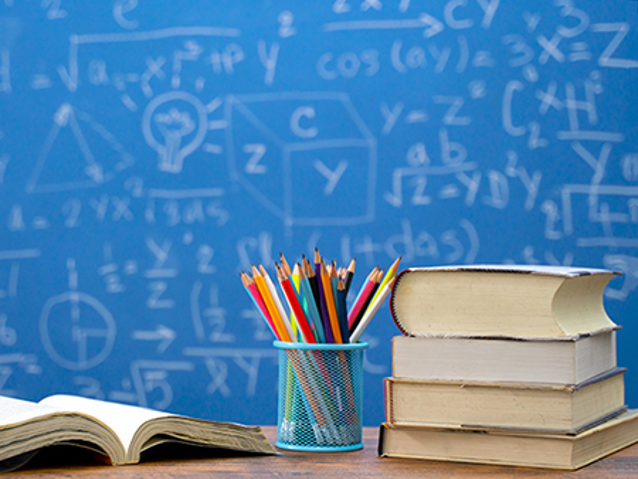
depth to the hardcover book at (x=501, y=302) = 981 millimeters
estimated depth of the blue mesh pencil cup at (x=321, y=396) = 1038 millimeters
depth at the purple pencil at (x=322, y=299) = 1045 millimeters
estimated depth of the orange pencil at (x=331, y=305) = 1047 millimeters
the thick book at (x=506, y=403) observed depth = 969 millimeters
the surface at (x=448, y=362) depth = 990 millimeters
